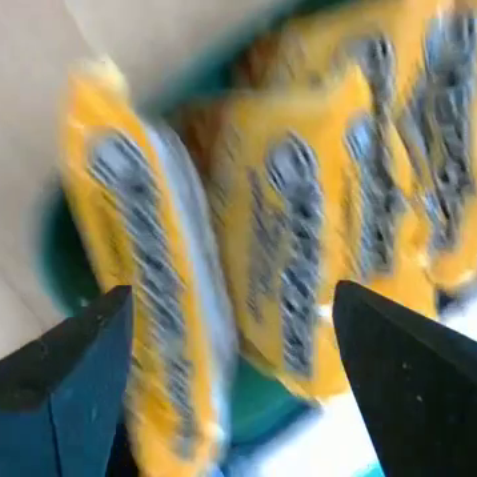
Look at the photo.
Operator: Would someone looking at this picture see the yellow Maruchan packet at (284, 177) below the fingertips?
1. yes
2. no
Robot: 2
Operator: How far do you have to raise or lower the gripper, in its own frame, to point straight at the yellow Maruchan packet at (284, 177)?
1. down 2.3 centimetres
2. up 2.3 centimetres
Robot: 2
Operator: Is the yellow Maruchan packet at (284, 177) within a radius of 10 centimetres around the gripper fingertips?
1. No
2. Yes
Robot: 2
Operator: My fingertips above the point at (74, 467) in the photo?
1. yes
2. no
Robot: 1
